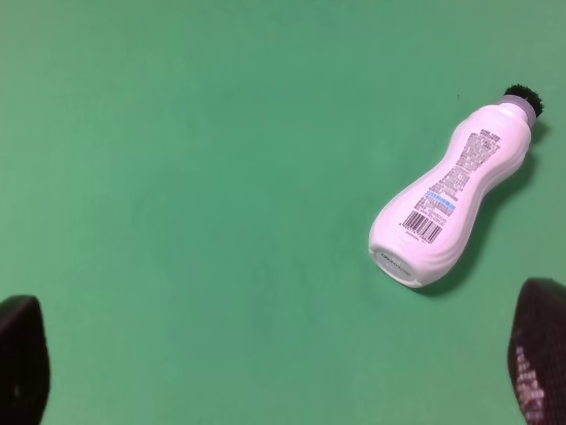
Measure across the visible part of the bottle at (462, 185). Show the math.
Physical size ≈ 14.4 cm
Endpoints: (387, 272), (539, 98)
Size in the image = √((539 − 387)² + (272 − 98)²) = 231 px
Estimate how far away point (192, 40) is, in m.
0.456
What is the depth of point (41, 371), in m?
0.097
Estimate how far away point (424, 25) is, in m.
0.453
